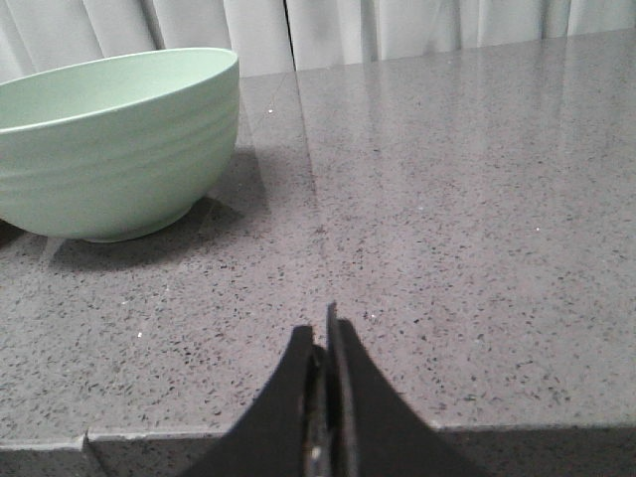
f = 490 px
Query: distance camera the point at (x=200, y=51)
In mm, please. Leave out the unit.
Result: 382
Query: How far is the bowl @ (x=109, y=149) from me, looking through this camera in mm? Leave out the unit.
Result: 255
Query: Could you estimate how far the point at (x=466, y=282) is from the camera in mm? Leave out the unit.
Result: 244
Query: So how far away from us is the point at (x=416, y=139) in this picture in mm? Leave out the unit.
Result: 423
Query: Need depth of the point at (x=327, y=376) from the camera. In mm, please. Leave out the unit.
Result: 95
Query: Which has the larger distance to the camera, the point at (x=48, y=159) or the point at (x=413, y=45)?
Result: point at (x=413, y=45)
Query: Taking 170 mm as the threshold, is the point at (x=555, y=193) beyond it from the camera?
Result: yes
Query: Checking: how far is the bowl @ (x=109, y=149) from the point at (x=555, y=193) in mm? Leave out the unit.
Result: 263
